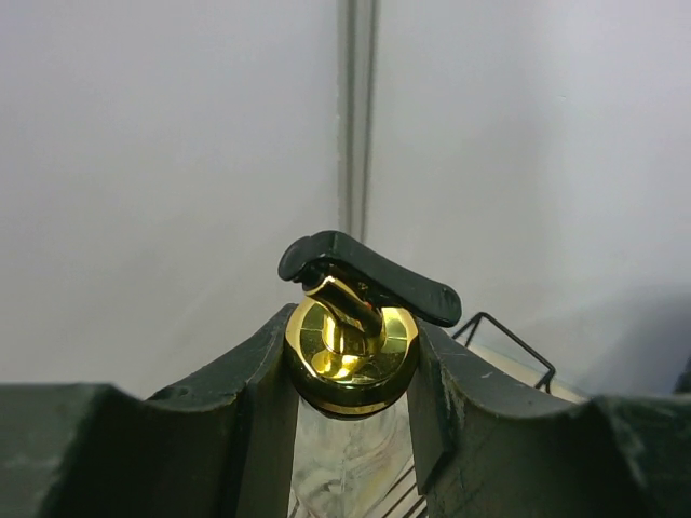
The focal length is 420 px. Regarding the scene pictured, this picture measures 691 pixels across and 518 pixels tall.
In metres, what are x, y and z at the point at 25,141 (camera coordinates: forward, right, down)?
(0.196, -0.153, -0.055)

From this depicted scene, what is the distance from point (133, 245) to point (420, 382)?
0.798 ft

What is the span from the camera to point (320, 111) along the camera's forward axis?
42.7 cm

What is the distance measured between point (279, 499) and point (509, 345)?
0.617m

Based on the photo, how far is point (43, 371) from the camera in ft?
0.836

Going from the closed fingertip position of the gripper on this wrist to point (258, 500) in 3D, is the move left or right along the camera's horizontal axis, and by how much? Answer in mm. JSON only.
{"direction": "left", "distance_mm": 18}

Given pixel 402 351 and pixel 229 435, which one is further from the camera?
pixel 402 351

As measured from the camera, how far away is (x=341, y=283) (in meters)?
0.100

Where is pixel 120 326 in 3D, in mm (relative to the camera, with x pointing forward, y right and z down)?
(297, -164, 47)

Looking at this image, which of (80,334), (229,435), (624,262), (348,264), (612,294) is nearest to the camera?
(229,435)

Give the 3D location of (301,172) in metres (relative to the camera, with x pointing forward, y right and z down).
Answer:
(0.444, -0.052, -0.092)

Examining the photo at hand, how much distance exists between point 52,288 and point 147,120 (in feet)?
0.367

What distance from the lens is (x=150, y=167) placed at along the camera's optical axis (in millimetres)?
266

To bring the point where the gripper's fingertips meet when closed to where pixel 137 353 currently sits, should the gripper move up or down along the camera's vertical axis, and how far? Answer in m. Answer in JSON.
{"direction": "down", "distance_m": 0.054}

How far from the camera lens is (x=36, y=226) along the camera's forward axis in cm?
21.6

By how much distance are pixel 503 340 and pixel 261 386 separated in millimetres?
629

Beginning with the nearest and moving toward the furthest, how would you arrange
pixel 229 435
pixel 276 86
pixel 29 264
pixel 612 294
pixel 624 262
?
pixel 229 435 < pixel 29 264 < pixel 276 86 < pixel 624 262 < pixel 612 294

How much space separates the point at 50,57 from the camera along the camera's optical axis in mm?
191

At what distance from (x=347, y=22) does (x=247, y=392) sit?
15.77 inches

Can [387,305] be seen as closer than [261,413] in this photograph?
No

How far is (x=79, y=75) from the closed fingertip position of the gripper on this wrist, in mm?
184

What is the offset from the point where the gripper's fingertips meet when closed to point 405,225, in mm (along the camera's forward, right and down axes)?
(436, 74, -67)

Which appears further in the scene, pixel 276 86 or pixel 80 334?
pixel 276 86

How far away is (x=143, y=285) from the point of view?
30.1 cm

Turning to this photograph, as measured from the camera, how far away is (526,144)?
42.2 centimetres

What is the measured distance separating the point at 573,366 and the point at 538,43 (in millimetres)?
457

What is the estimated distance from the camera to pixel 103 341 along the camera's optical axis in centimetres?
28.8
